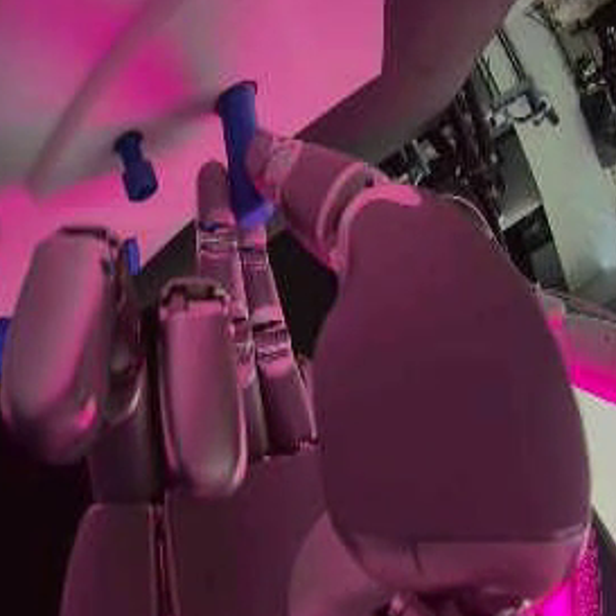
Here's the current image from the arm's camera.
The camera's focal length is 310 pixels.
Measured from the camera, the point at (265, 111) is 16.0 centimeters away.
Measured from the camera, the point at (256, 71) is 12.1 centimeters away.
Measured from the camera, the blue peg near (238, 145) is 11.7 centimeters away.
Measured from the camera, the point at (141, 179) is 10.3 centimeters away.
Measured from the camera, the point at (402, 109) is 32.8 centimeters away.
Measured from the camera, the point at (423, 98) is 32.7 centimeters away.
